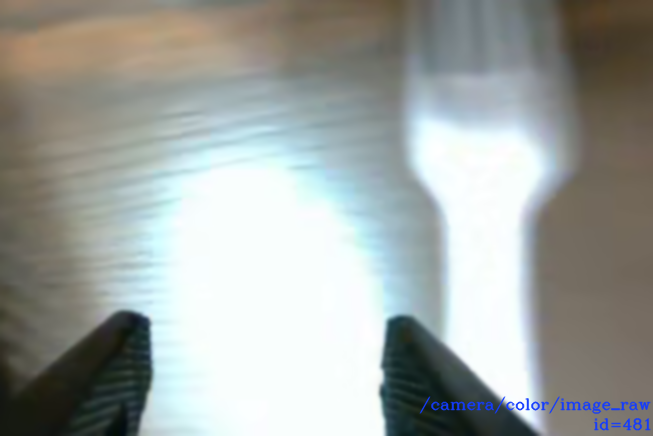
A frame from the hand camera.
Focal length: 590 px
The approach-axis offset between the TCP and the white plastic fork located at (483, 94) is 2.2 inches.
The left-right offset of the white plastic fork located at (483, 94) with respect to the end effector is 2.0 inches to the right.
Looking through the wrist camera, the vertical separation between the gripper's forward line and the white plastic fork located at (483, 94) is 1.0 inches up.
